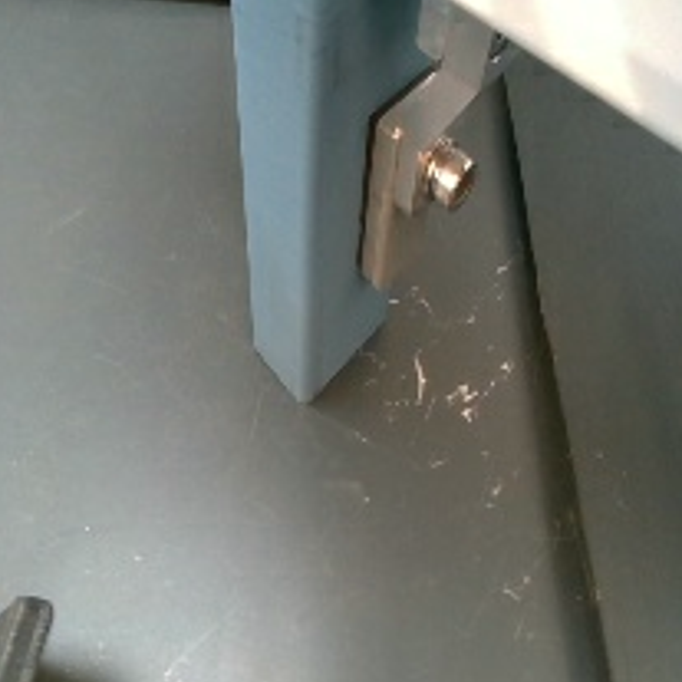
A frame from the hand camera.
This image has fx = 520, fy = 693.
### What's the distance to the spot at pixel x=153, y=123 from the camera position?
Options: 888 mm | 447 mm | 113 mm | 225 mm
225 mm

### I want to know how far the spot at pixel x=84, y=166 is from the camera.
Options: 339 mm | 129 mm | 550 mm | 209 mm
209 mm

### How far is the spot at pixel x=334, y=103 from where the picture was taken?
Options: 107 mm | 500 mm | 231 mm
107 mm

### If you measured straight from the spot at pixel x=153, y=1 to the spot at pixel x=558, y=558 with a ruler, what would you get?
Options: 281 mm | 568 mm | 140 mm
281 mm

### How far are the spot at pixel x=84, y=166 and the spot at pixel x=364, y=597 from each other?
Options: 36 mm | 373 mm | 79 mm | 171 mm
171 mm

